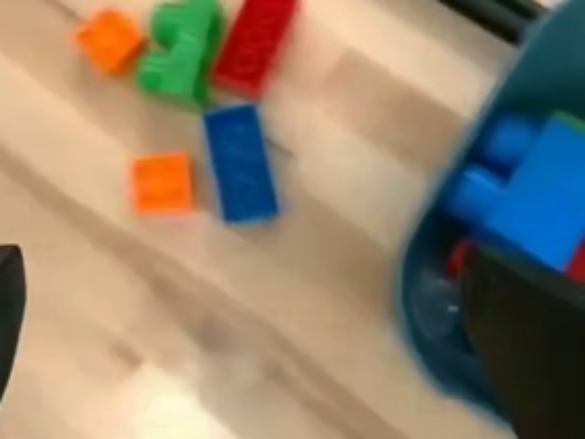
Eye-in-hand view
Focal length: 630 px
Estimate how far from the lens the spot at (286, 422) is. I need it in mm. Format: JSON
{"value_mm": 351}
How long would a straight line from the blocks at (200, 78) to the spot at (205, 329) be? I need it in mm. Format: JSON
{"value_mm": 142}
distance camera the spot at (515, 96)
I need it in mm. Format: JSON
{"value_mm": 313}
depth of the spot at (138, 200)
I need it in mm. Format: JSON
{"value_mm": 349}
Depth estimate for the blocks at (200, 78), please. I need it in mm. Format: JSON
{"value_mm": 352}
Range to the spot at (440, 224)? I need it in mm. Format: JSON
{"value_mm": 352}
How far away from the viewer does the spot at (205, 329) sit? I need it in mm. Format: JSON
{"value_mm": 357}
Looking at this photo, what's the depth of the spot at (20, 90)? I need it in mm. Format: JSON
{"value_mm": 377}
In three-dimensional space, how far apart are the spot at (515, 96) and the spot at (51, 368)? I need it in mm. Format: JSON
{"value_mm": 285}
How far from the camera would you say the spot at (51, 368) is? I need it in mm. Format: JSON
{"value_mm": 353}
